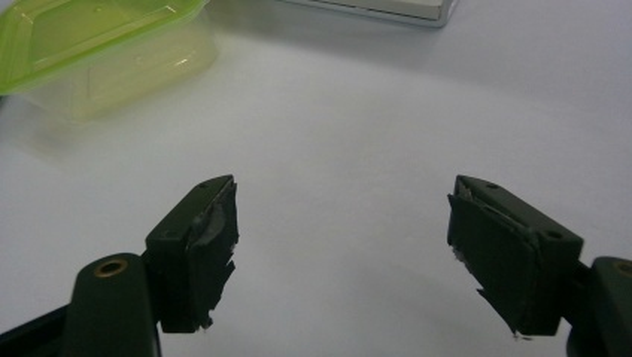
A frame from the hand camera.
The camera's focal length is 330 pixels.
viewer distance to the spot at (70, 238) - 191 mm
viewer distance to the spot at (430, 197) - 163 mm
viewer distance to the spot at (122, 267) - 65 mm
viewer distance to the spot at (418, 322) - 138 mm
viewer distance to the spot at (225, 167) - 195 mm
